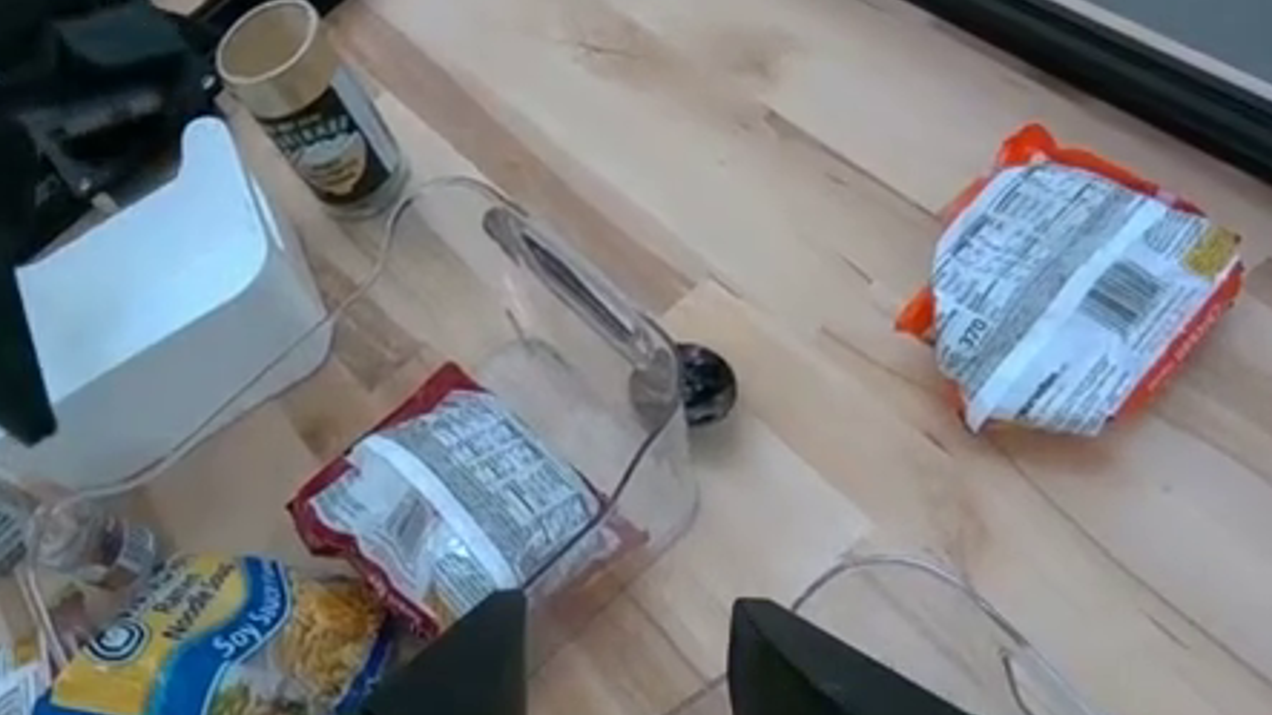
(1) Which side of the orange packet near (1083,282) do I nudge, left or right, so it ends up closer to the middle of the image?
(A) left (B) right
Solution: (B) right
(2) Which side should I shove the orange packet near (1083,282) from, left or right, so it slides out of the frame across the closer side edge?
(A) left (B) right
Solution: (A) left
